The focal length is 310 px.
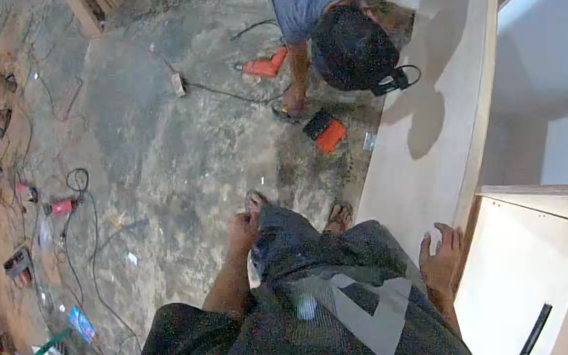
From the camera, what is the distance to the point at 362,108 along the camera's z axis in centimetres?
139.9

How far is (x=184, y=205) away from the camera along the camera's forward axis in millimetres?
1484

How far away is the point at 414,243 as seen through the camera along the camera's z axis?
0.711 meters

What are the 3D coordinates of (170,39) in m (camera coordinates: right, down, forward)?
(-0.664, -0.761, 1.522)

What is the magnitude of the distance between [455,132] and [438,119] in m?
0.131

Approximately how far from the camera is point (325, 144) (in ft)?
4.627

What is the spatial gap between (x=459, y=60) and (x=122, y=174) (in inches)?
64.64

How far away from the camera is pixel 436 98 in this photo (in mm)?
815

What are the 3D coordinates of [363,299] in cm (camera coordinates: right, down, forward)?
(9.0, 14.5, 33.5)

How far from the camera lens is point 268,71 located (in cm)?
145.0

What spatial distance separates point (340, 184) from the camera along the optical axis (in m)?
1.410

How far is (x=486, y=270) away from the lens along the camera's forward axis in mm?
609

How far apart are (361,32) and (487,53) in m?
0.308

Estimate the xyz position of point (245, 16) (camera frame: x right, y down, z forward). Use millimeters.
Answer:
(-235, -857, 1486)

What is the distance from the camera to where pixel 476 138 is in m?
0.561
